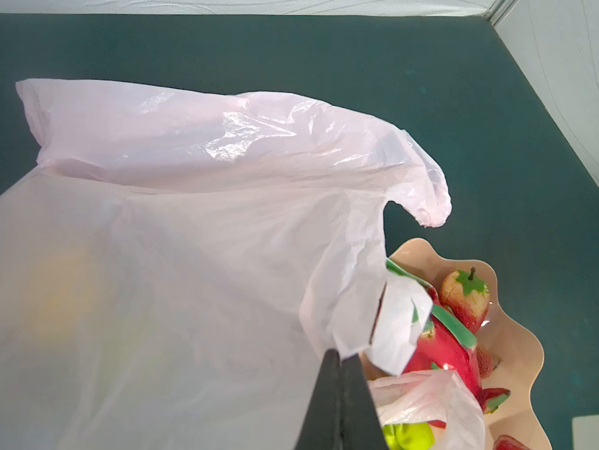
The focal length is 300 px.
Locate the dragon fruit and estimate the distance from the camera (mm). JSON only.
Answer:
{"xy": [447, 353], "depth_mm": 263}

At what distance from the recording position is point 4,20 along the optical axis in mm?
386

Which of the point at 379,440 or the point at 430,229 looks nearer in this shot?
the point at 379,440

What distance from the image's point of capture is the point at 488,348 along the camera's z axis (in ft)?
1.147

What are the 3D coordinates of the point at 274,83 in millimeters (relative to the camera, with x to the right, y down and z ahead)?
(-35, -196, 432)

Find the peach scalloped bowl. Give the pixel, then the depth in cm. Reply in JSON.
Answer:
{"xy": [515, 347], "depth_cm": 33.0}

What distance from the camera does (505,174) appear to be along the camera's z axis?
0.469 meters

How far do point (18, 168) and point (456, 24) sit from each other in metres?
0.755

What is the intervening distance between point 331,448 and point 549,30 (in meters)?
0.841

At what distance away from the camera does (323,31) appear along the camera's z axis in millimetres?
485

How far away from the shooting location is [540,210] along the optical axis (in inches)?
18.12

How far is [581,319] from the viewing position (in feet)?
1.339

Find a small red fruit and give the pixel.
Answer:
(485, 362)

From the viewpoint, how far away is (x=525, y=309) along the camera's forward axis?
0.396m

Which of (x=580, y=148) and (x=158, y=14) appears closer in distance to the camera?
(x=158, y=14)

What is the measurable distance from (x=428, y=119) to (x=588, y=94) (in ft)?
1.237

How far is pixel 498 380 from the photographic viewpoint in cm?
34.0

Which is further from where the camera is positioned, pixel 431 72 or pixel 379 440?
pixel 431 72

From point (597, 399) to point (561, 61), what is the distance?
0.596 meters

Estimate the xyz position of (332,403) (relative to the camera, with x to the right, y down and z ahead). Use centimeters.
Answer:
(0.9, 4.0, 7.5)
